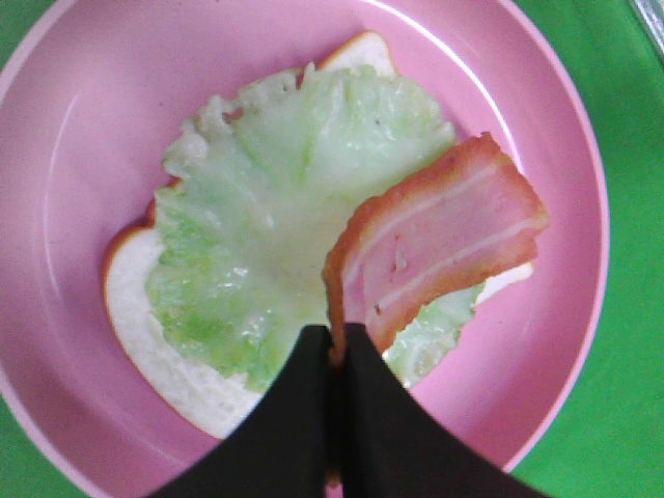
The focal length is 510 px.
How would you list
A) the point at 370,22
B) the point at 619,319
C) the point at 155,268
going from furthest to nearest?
the point at 619,319, the point at 370,22, the point at 155,268

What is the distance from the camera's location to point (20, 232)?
0.154 meters

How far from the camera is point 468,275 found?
0.563 ft

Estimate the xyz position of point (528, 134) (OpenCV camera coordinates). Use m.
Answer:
(0.076, -0.035, 0.197)

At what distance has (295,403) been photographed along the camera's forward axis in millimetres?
83

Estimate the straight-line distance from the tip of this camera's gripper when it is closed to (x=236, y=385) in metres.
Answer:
0.058

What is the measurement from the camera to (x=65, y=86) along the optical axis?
0.155 metres

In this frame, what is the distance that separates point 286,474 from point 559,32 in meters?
0.214

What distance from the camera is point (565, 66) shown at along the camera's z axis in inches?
8.57

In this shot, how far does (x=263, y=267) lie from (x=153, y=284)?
34mm

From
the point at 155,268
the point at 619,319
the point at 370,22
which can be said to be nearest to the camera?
the point at 155,268

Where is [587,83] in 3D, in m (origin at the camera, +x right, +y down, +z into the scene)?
(0.110, -0.061, 0.221)

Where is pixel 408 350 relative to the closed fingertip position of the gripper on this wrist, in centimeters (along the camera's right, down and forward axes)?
(2.7, 1.1, 5.8)

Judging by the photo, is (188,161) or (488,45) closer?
(188,161)

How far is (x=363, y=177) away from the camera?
0.169 meters

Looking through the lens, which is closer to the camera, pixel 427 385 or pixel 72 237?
pixel 72 237

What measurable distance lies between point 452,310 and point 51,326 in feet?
0.429

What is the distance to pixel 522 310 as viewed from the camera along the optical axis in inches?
8.07

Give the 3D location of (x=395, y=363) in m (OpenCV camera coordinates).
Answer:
(0.023, 0.048, 0.178)

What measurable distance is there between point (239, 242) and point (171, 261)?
0.070 feet

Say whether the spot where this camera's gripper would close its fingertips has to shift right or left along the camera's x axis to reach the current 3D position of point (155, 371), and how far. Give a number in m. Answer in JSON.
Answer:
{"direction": "left", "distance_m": 0.055}

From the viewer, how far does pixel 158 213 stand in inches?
6.30

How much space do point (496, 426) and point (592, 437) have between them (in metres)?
0.070

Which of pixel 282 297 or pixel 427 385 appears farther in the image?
pixel 427 385

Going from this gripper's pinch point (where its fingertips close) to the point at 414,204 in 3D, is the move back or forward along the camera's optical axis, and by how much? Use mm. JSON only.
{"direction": "forward", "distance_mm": 44}

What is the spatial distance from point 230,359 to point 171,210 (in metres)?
0.051

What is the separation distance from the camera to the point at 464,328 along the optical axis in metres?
0.205
